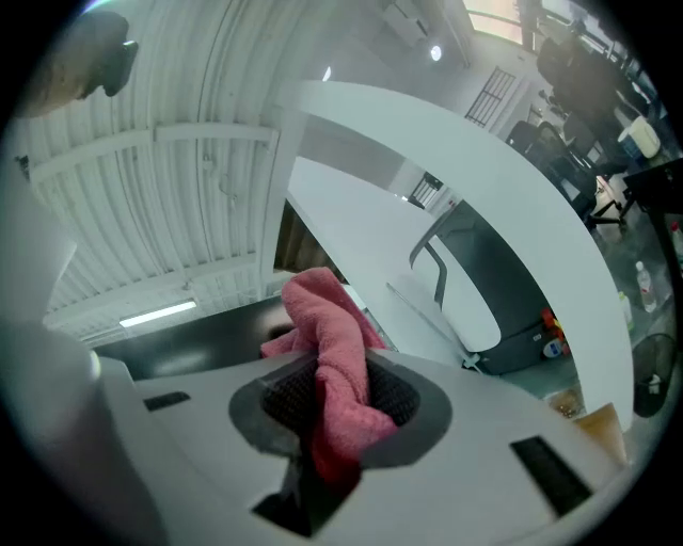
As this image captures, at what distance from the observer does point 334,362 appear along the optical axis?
0.279 feet

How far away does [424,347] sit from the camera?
1005mm

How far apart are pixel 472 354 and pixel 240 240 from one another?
2.768 m

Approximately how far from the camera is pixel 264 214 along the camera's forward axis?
1687mm

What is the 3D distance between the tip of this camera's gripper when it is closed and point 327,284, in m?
0.046

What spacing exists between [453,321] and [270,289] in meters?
3.122

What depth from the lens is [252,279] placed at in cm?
285.4

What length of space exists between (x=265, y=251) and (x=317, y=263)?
97.1cm

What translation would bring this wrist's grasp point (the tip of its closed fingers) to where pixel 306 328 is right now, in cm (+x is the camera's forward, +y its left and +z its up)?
(0.2, 1.5, 1.1)

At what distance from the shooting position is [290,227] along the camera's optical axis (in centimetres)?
217.2

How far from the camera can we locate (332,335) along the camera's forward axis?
98mm

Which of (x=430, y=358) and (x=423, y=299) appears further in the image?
(x=423, y=299)

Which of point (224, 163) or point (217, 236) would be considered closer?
point (224, 163)

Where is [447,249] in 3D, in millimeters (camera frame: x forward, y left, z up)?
(862, -661, 124)

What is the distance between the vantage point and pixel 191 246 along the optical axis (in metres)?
1.593

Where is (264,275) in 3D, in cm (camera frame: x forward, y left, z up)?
(254.5, 124.6, -10.4)

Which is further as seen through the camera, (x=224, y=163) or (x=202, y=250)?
(x=202, y=250)

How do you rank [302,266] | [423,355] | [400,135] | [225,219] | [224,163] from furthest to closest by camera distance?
1. [302,266]
2. [225,219]
3. [224,163]
4. [423,355]
5. [400,135]

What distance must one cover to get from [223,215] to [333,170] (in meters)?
2.207

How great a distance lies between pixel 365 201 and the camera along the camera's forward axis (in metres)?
2.343

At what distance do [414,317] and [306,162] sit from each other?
2931 mm

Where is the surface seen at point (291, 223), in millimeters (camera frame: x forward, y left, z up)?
(2119, 643, 635)

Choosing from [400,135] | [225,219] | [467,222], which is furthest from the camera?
[225,219]

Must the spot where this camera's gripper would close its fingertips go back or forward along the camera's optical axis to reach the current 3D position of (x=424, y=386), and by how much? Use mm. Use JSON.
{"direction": "back", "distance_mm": 46}

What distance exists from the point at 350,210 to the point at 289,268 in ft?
5.129

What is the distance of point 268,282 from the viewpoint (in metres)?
2.763

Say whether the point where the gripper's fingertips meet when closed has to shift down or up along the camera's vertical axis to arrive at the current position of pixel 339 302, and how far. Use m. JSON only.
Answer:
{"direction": "up", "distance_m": 0.028}
